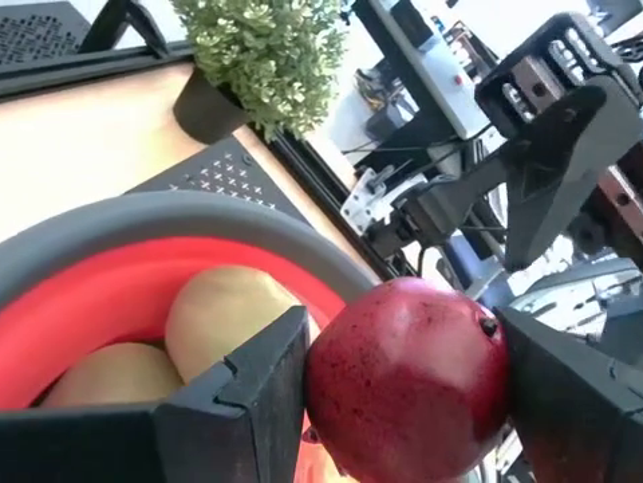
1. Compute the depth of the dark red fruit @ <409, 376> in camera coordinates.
82 millimetres.
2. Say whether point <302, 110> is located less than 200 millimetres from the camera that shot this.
No.
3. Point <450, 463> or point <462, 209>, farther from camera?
Point <462, 209>.
